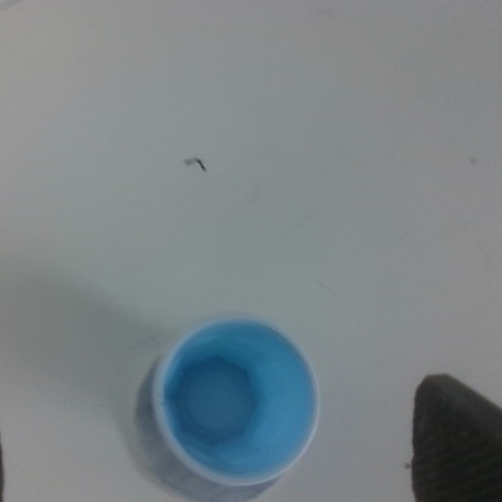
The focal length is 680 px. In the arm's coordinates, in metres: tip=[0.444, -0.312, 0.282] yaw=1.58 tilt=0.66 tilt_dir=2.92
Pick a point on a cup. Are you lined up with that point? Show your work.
Cup: at (239, 400)
Spot straight below the gripper: (125, 451)
Offset right in the image ≈ 0.062 m
Offset up in the image ≈ 0.024 m
Image right, in the arm's axes = (cos(yaw), sin(yaw)) = (cos(1.58), sin(1.58)) = (-0.009, 1.000)
Image up, in the arm's axes = (-sin(yaw), cos(yaw)) = (-1.000, -0.009)
Move = offset right × image right + offset up × image up = 0.062 × (-0.009, 1.000) + 0.024 × (-1.000, -0.009) = (-0.025, 0.062) m
New position = tip + move = (0.444, -0.312) + (-0.025, 0.062) = (0.419, -0.250) m
Distance to move = √((-0.025)² + 0.062²) = 0.067 m
Lined up (within 0.02 m)? 0.067 ≥ 0.02, so no
